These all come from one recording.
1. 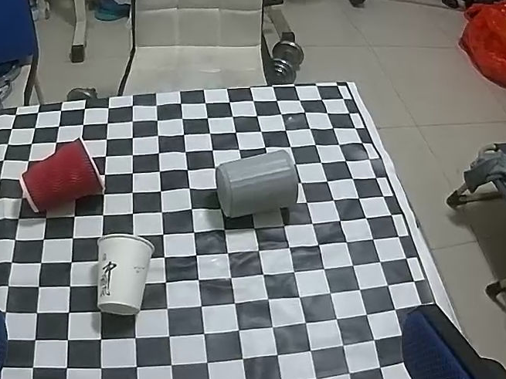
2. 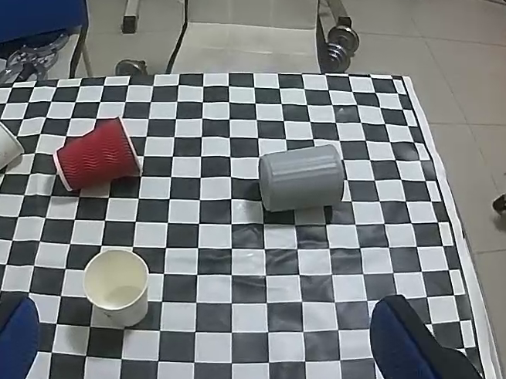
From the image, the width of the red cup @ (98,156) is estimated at 78 millimetres.
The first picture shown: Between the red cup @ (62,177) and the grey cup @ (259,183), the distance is 281 millimetres.
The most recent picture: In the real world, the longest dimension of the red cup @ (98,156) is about 116 millimetres.
